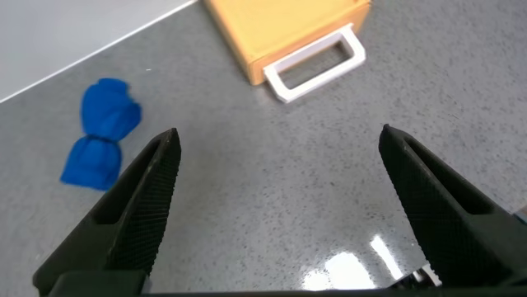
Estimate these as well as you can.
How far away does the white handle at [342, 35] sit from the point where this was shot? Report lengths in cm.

approximately 40.2 centimeters

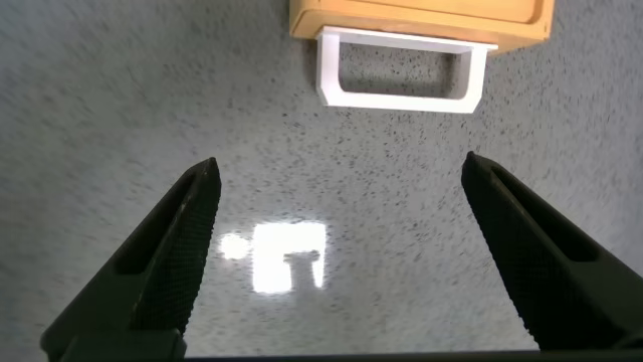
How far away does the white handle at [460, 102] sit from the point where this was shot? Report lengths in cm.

approximately 28.1 centimeters

